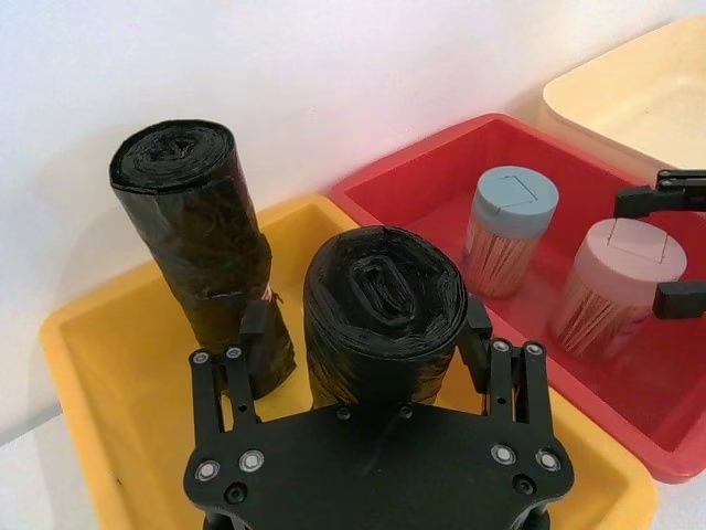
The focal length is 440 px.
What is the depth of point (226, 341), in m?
0.215
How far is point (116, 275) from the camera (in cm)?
25.2
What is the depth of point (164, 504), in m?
0.226
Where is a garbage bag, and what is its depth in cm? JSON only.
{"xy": [178, 181], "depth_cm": 15.0}
